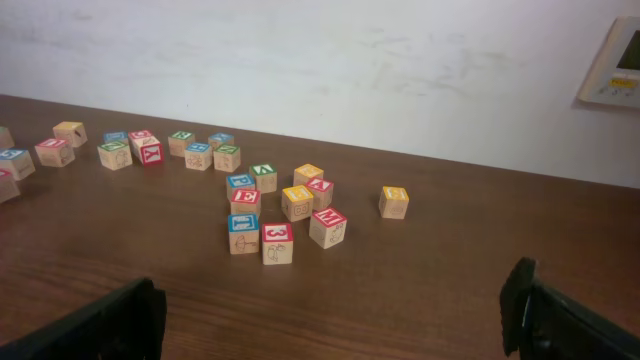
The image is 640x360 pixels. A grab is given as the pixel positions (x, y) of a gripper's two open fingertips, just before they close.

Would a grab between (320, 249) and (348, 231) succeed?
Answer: Yes

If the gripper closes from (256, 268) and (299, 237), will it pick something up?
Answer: Yes

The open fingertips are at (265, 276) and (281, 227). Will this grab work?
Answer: Yes

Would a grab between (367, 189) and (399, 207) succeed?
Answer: No

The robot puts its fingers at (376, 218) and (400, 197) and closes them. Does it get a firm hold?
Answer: Yes

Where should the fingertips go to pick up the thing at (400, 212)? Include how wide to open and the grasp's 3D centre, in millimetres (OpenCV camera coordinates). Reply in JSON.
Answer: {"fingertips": [[372, 207], [409, 210]], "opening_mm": 51, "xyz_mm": [99, 40, 434]}

